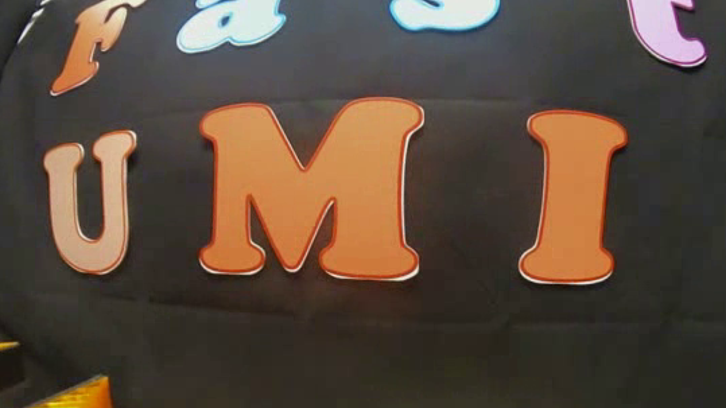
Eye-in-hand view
estimated depth of the point at (283, 10):
64.0 centimeters
Distance (the point at (571, 350), the point at (292, 30)):
71.3 centimeters
the point at (571, 350) range from camera:
56.5 centimeters
point-to-point distance the point at (143, 405)–the point at (82, 257):
35.0 centimeters
